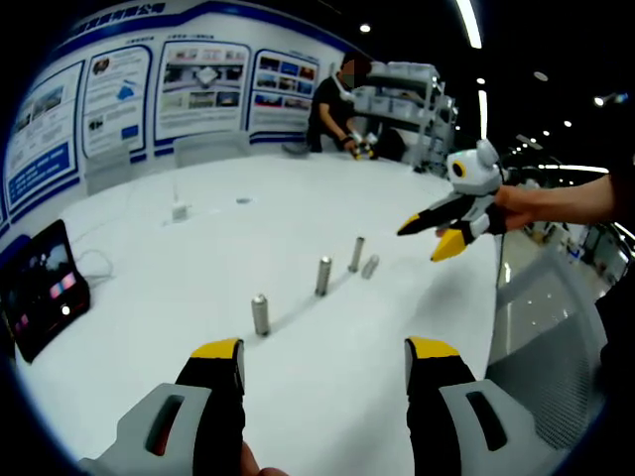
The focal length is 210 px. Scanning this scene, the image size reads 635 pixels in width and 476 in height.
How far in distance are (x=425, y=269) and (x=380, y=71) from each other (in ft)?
8.950

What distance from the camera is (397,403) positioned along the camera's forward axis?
153 millimetres

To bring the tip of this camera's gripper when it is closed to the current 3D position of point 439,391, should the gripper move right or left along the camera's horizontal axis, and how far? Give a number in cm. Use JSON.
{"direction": "right", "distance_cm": 4.0}

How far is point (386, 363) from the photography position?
195 mm

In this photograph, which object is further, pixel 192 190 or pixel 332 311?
pixel 192 190

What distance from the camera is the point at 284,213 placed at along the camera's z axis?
471 millimetres

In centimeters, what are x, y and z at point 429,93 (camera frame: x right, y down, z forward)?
(113.8, -157.2, 158.0)

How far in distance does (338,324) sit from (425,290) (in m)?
0.164

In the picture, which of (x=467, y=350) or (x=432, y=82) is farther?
(x=432, y=82)

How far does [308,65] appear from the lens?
1.958m

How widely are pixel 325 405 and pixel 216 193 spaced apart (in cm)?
56.6

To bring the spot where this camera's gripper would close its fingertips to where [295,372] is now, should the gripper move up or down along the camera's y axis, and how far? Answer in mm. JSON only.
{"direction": "down", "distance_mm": 69}

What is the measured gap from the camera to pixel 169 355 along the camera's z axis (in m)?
0.157

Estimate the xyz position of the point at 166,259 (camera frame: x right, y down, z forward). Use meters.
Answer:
(-0.256, 0.027, 0.280)

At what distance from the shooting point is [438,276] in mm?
342

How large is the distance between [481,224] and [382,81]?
2.900m

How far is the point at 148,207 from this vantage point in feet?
1.391

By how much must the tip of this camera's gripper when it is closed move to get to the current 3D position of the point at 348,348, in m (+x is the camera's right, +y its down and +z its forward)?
(0.027, 0.057, 0.094)

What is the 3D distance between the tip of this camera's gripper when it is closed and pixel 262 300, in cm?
8.8

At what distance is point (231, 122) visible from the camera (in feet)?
5.887

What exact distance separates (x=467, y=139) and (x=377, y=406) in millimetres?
6495

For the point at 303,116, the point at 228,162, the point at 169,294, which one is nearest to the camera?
the point at 169,294

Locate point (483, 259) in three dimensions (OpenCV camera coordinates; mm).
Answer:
(414, 41, 418)

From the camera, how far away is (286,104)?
2116 mm

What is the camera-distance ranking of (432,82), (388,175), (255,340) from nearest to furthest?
(255,340) < (388,175) < (432,82)

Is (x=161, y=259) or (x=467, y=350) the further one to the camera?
(x=161, y=259)

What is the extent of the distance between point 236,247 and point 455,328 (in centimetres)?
36.9
